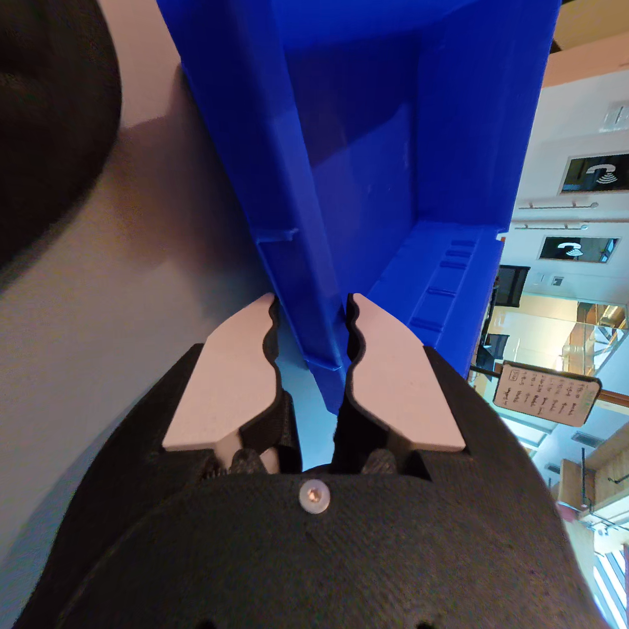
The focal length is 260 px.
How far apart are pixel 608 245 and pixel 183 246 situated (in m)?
5.654

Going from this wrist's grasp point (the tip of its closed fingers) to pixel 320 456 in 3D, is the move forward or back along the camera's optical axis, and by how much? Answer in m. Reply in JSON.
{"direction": "forward", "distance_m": 0.119}

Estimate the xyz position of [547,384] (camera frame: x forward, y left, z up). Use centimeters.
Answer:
(113.7, -100.3, -30.0)

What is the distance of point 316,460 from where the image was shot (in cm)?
25.8

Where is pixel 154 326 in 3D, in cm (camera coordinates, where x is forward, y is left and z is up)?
(10.7, 6.5, -0.5)

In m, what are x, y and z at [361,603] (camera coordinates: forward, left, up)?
(0.038, -0.007, -0.042)

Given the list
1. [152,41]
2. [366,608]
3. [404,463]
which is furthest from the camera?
[152,41]

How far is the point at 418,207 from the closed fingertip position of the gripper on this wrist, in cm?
26.3

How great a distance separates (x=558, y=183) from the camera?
354.8cm

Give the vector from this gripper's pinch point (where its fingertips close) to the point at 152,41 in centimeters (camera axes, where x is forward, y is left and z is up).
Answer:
(-5.7, 5.4, 8.3)

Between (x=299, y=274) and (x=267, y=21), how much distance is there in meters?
0.073

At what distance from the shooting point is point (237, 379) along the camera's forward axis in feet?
0.260

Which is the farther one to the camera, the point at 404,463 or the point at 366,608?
the point at 404,463

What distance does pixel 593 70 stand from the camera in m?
2.912

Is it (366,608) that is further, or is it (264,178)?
(264,178)

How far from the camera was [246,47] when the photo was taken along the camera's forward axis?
0.066 metres

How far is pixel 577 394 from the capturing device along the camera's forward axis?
110.0 cm

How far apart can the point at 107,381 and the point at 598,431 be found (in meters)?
7.554

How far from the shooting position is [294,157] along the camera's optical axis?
8.6 cm

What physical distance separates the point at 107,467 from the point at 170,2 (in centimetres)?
11.1

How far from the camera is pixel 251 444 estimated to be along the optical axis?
0.068 metres

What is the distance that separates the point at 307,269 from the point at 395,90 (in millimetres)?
212

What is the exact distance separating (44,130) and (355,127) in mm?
177

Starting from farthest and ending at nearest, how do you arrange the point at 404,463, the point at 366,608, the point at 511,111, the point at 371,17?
the point at 511,111
the point at 371,17
the point at 404,463
the point at 366,608

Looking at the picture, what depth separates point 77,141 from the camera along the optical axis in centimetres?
6.6

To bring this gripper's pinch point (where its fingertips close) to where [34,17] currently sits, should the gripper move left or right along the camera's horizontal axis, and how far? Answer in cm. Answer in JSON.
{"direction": "left", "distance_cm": 5.9}
